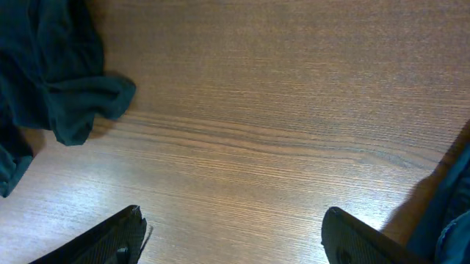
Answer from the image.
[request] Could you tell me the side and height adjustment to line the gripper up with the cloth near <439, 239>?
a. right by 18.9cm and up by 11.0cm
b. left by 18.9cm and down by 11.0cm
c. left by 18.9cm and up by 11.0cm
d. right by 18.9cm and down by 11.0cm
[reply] d. right by 18.9cm and down by 11.0cm
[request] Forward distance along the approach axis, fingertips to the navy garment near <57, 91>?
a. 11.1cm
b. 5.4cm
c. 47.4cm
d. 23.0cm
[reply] d. 23.0cm
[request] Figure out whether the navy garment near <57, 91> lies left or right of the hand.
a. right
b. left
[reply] b. left
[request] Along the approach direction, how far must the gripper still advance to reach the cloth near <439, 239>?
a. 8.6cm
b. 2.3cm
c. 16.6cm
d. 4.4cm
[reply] a. 8.6cm
